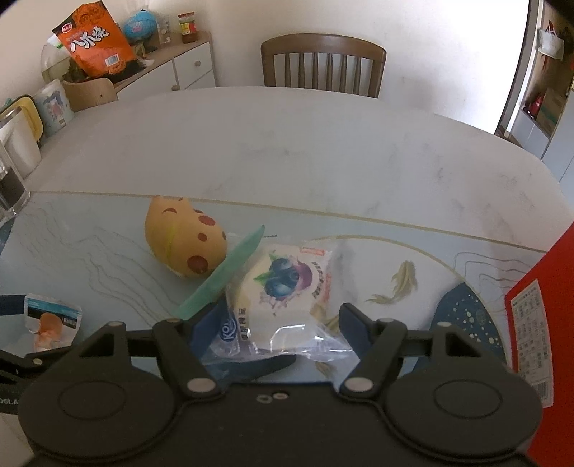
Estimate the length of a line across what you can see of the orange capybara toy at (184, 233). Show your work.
Real size ≈ 4.5 cm
Edges: (161, 262), (202, 211)
Apparent size = √((202 − 161)² + (262 − 211)²) = 65 px
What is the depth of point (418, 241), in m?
0.215
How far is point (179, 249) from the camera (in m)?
0.165
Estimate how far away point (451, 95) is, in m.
0.815
